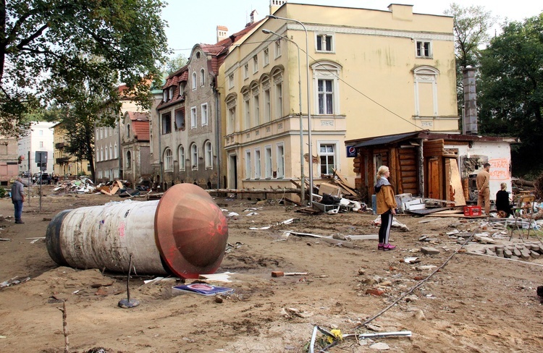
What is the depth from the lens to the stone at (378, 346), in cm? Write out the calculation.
Edge pixels: (369, 346), (389, 346)
Real size parallel to the image plane ≈ 18.6 cm
Size in the image = 389 − 369 = 20 px
Focal length ≈ 480 px
Depth = focal length × real size ÷ size in the image = 480 × 18.6 ÷ 20 = 446.4 cm
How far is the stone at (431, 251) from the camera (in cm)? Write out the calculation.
Edge pixels: (420, 249), (439, 251)
Real size parallel to the image plane ≈ 39.3 cm
Size in the image = √((439 − 420)² + (251 − 249)²) = 19 px
Depth = focal length × real size ÷ size in the image = 480 × 39.3 ÷ 19 = 992.8 cm
